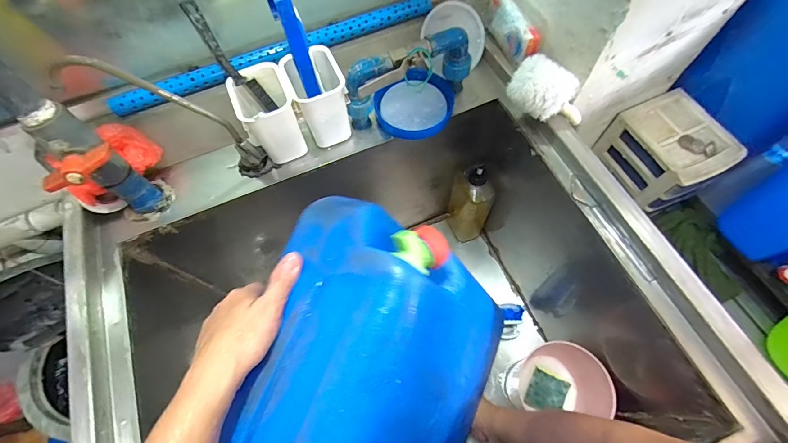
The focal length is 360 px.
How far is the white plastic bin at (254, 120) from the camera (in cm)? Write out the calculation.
Endpoints: (250, 66), (285, 163)
Real span ≈ 14.5 cm
Span in pixels = sqrt((285 - 250)^2 + (163 - 66)^2) = 103 px
Distance from the camera = focal length * real span / span in pixels = 360 * 14.5 / 103 = 50.7 cm
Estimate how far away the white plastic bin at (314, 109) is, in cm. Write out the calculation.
Endpoints: (308, 48), (348, 139)
Real span ≈ 14.3 cm
Span in pixels = sqrt((348 - 308)^2 + (139 - 48)^2) = 99 px
Distance from the camera = focal length * real span / span in pixels = 360 * 14.3 / 99 = 52.0 cm
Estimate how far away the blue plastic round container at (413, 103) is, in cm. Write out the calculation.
Endpoints: (373, 103), (455, 103)
Real span ≈ 12.6 cm
Span in pixels = 455 - 373 = 82 px
Distance from the camera = focal length * real span / span in pixels = 360 * 12.6 / 82 = 55.3 cm
